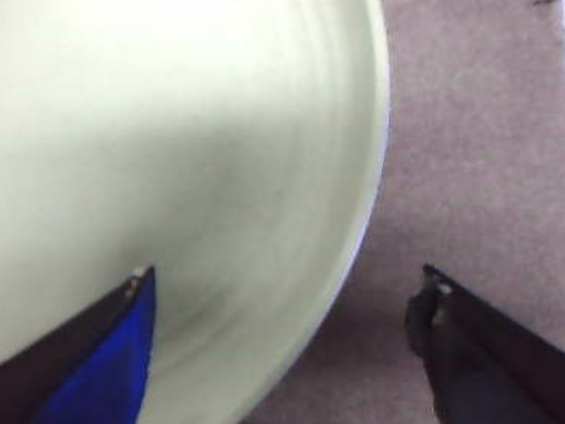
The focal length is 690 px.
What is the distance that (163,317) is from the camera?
18.0 cm

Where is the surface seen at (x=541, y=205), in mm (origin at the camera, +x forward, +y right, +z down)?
(254, 94, -2)

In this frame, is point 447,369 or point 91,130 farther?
point 91,130

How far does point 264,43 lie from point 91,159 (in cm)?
5.9

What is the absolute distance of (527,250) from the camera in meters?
0.256

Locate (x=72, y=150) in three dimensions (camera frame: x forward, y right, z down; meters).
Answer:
(0.197, -0.059, -0.017)

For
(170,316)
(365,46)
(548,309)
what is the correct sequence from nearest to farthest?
(365,46), (170,316), (548,309)

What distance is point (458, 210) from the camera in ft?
0.874

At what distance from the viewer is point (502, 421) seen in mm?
97

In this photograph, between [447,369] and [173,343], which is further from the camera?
[173,343]

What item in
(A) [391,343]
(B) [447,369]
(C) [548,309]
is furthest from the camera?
(A) [391,343]

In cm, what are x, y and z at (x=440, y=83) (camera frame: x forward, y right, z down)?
(27.2, 6.3, -5.1)

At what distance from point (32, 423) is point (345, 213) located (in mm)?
84

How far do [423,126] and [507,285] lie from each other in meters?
0.068

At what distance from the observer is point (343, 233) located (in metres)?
0.150

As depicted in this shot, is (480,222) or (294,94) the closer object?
(294,94)

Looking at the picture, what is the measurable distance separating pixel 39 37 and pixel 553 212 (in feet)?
0.604

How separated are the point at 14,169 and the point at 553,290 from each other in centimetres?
18.5

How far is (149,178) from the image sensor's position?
0.627ft

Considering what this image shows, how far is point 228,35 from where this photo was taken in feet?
0.606

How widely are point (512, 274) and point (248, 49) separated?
0.137m

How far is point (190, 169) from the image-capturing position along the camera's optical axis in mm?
188

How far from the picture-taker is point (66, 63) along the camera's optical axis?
0.198m
